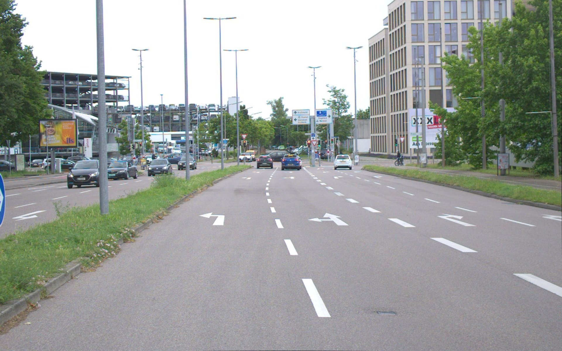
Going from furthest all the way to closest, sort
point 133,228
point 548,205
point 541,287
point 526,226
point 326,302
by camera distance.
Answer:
point 548,205
point 526,226
point 133,228
point 541,287
point 326,302

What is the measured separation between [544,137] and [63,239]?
4081 cm

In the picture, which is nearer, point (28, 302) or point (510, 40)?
point (28, 302)

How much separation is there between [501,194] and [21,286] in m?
31.2

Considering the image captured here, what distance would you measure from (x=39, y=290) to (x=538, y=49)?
46.5 meters

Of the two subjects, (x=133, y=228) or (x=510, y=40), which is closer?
(x=133, y=228)

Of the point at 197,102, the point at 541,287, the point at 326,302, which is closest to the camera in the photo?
the point at 326,302

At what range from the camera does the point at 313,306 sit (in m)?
10.2

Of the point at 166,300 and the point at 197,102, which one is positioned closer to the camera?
the point at 166,300

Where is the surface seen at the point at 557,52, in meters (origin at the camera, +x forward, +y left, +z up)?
(51.36, -14.27, 6.10)

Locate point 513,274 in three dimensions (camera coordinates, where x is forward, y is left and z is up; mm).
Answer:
(13219, -3086, -1343)

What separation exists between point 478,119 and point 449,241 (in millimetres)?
50421

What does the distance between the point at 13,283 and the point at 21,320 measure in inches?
26.9

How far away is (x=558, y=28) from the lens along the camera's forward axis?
52258 millimetres

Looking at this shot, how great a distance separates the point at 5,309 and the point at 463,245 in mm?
10356

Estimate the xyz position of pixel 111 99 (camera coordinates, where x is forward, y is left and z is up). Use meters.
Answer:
(22.21, 3.70, 1.59)

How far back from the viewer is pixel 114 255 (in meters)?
14.7

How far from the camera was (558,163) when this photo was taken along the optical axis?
52474mm

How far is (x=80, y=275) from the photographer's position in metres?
12.2

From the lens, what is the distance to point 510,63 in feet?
186

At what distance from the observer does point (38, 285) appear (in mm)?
10314

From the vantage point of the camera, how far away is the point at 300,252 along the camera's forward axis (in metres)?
15.8

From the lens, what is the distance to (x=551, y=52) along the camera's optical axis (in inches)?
2022
